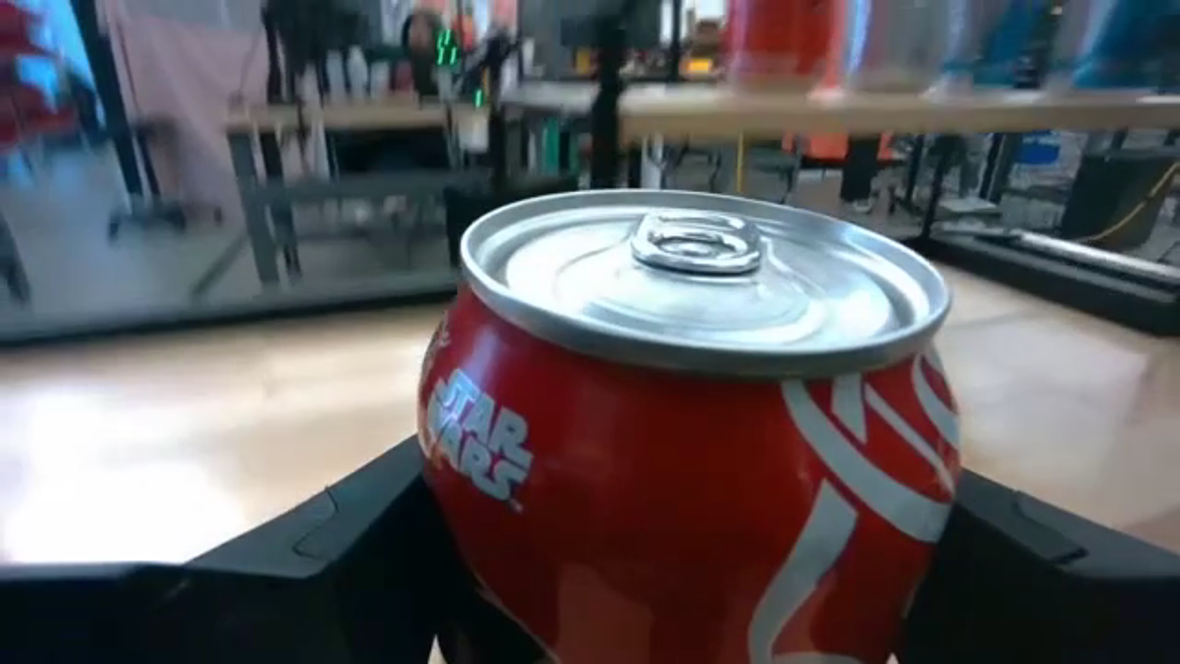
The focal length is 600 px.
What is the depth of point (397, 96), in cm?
294.7
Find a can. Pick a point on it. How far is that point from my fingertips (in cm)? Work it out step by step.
Where the fingertips would meet: pixel (651, 443), depth ≈ 11.0 cm
Can: pixel (692, 406), depth ≈ 5.9 cm
Forward = object depth - fingertip depth = 5.9 - 11.0 = -5.1 cm
Right of the fingertips ≈ -0.1 cm
Down from the fingertips ≈ -1.2 cm
Total distance = √(forward² + right² + down²) = √((-5.1)² + (-0.1)² + (-1.2)²) = 5.2 cm
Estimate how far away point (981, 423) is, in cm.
31.1
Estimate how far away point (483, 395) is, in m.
0.068
